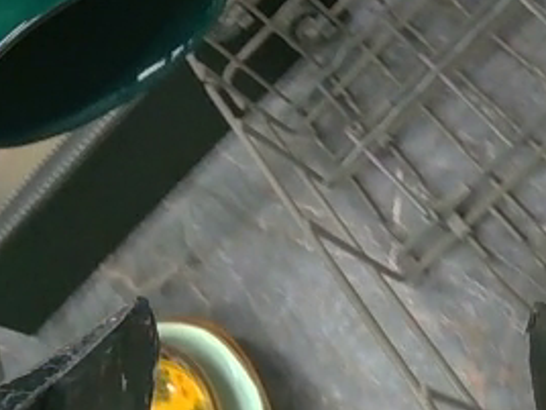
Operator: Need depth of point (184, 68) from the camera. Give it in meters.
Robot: about 0.520 m
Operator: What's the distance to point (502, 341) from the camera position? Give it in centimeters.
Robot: about 38.3 cm
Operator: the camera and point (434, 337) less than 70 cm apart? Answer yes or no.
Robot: yes
